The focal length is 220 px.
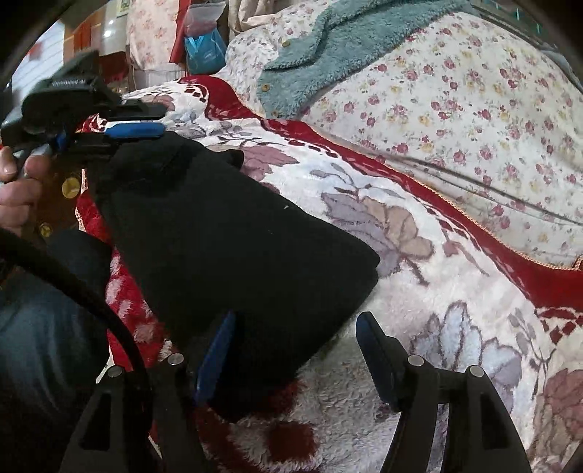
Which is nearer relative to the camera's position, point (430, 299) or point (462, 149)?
point (430, 299)

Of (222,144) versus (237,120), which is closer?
(222,144)

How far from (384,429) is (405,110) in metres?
0.51

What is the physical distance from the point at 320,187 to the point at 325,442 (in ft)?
0.78

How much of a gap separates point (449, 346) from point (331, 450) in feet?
0.35

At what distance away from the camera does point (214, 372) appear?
0.253ft

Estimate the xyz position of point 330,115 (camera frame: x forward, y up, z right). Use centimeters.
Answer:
(44.2, 33.1, 8.6)

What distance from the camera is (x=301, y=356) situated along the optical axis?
4.28 inches

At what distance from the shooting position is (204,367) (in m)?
0.07

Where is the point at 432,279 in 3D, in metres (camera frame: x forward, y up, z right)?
(0.163, -0.018, 0.117)

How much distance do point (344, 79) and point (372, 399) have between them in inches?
23.62

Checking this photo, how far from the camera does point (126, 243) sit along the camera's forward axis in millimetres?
140

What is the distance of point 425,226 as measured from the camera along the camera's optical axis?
0.22 meters

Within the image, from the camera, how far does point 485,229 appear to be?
298 mm

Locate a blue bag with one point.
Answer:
[204,47]

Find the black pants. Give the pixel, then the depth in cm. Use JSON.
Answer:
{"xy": [226, 233], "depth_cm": 13.6}

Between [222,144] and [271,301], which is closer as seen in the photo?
[271,301]

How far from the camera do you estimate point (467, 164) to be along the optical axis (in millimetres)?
295

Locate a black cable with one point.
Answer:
(92, 302)

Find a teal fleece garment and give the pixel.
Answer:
[346,47]

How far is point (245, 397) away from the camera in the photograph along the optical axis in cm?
9.8
